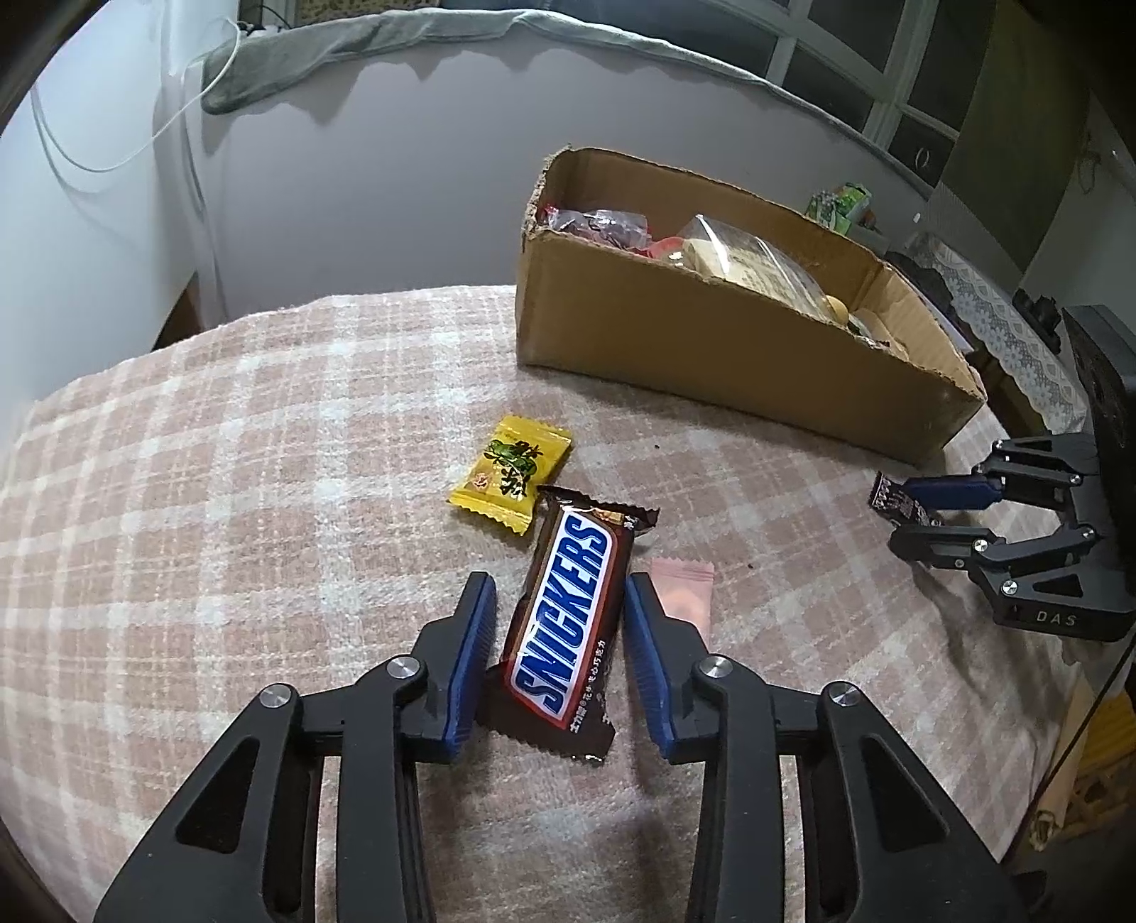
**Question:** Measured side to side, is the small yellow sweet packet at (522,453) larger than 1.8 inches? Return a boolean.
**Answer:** false

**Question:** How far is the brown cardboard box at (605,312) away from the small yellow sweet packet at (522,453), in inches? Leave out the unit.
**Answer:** 2.4

